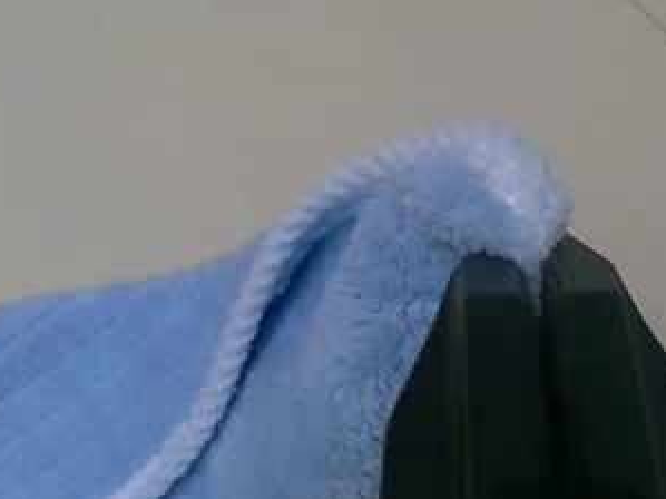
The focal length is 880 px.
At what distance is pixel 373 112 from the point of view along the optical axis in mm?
290

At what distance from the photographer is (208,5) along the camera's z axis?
0.956 ft

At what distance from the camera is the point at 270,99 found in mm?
286

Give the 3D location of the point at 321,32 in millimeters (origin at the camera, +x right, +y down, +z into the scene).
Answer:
(-3, -73, 295)

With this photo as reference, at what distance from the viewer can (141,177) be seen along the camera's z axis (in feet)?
0.896

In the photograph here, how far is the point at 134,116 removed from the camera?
0.911 ft

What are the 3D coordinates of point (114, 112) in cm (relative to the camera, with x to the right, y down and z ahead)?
(-6.6, -4.2, 27.7)

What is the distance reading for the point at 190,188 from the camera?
27.4 centimetres

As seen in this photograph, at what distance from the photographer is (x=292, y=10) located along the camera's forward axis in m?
0.296

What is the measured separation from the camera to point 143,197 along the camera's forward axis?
27.2cm

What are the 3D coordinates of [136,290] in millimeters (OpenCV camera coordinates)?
(-56, 12, 264)

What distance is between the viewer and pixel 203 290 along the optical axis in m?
0.262
